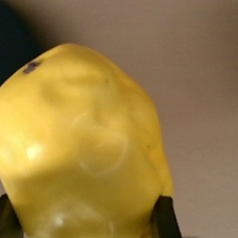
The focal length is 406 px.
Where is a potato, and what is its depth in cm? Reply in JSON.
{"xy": [77, 154], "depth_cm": 13.3}
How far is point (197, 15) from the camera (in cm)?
30.1
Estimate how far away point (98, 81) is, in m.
0.142
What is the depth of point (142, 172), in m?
0.139
